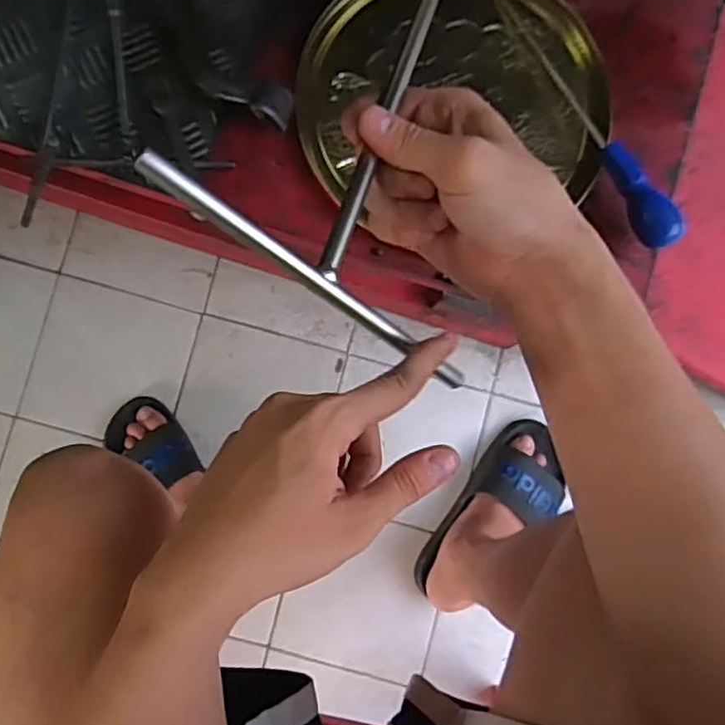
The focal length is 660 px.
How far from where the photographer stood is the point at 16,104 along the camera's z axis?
540 millimetres

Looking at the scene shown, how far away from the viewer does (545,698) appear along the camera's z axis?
1.228 feet

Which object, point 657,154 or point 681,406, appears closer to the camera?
point 681,406

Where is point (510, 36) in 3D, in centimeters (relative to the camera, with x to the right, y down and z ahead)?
(11.9, -27.8, 64.1)

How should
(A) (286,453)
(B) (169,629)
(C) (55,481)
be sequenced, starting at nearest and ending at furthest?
(B) (169,629) < (A) (286,453) < (C) (55,481)

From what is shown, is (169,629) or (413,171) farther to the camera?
(413,171)

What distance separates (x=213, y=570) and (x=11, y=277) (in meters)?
0.723

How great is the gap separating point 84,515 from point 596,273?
27.0cm

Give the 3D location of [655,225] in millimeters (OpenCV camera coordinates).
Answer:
(228, -105, 602)

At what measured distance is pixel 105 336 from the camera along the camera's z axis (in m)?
0.840

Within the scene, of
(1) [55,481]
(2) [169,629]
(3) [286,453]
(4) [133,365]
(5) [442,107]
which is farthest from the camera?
(4) [133,365]

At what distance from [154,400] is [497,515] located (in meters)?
0.446

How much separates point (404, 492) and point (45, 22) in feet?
1.725

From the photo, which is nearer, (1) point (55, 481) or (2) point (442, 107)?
(1) point (55, 481)

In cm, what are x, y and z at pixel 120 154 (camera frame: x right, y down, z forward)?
(-20.2, -16.8, 53.3)

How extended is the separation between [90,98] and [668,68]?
0.508 metres

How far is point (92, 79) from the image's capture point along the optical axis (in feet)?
1.820

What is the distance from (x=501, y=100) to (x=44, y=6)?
1.326ft

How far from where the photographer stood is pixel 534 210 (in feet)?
1.078

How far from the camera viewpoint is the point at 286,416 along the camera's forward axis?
0.292 meters

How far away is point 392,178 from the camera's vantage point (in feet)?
1.128

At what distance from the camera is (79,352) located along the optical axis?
2.735 feet

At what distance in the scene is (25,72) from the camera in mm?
547
